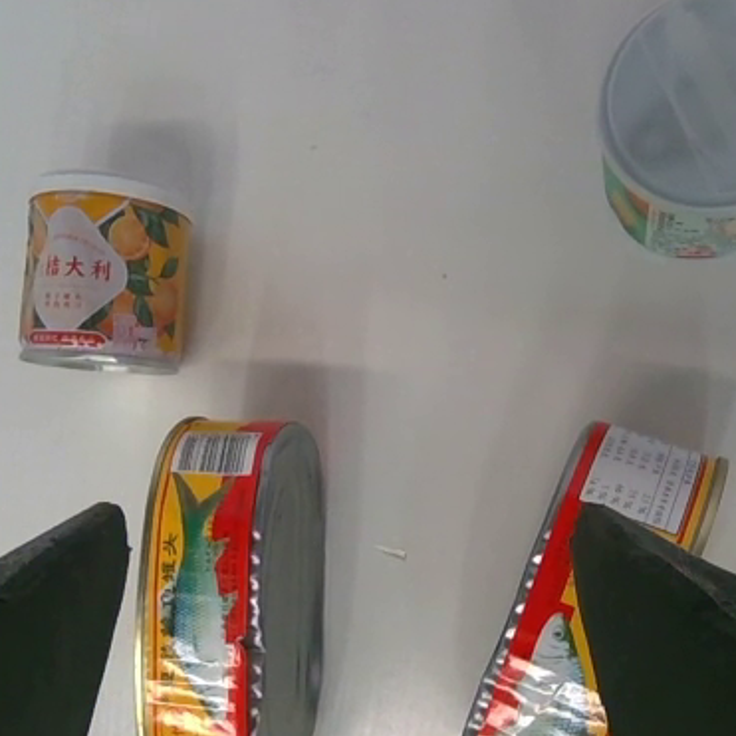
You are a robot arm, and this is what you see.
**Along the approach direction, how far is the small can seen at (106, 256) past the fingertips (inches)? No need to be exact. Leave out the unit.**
6

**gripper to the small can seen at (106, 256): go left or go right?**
left

